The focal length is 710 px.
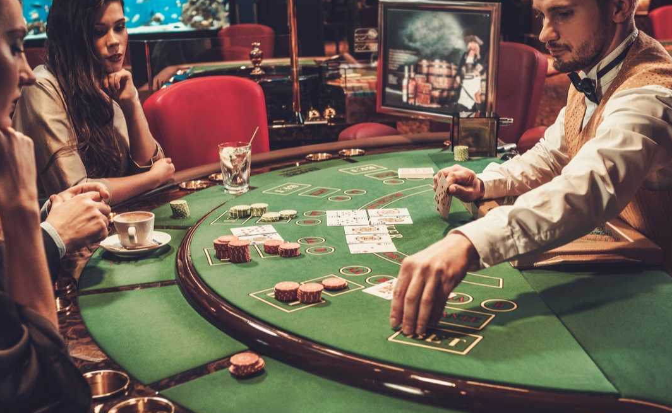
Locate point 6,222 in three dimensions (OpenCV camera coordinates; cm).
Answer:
(-49, 2, 105)

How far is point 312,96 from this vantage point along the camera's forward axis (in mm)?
4945

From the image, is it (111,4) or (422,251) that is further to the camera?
(111,4)

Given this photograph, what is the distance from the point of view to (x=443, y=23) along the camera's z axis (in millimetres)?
3216

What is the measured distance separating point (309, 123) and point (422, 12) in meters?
1.48

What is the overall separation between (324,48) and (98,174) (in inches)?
279

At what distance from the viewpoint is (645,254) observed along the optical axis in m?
1.64

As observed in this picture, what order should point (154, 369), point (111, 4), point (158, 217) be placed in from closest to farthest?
point (154, 369)
point (158, 217)
point (111, 4)

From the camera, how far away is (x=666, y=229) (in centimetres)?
188

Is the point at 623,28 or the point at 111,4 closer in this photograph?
the point at 623,28

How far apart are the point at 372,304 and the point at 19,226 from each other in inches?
27.9

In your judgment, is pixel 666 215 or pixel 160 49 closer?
pixel 666 215

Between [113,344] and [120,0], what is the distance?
1.94 metres

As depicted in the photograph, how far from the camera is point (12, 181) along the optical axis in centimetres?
106

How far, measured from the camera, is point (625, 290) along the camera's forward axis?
1513mm

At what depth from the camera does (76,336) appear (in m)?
1.44

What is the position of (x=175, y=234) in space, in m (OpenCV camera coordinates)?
(-0.46, 0.08, 2.06)

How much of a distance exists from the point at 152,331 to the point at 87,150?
1.54 m

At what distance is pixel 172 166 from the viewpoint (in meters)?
2.68

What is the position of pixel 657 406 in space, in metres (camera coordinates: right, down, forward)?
(0.48, 0.30, 1.08)

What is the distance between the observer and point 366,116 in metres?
4.93

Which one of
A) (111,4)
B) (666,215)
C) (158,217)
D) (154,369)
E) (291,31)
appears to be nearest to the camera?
(154,369)

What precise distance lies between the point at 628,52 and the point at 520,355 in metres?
1.02
